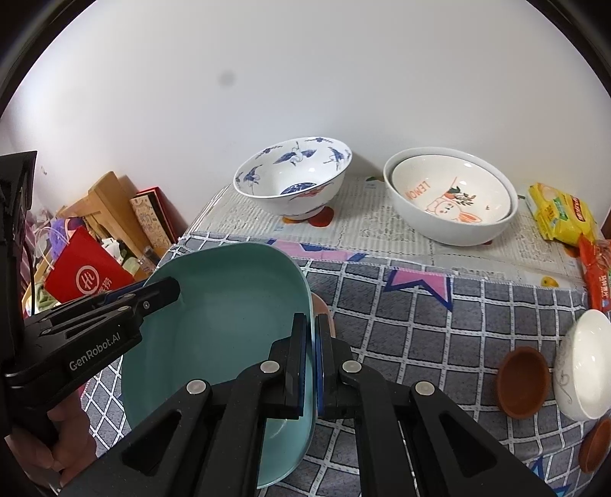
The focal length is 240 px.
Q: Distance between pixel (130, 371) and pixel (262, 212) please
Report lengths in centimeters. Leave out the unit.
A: 32.4
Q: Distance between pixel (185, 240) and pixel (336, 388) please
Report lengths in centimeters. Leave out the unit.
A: 39.2
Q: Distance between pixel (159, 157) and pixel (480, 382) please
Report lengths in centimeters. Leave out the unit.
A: 77.6
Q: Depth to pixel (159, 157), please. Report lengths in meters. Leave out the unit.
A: 0.498
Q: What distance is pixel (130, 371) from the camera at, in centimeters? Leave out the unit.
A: 11.1
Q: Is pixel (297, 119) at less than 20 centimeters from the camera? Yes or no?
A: no
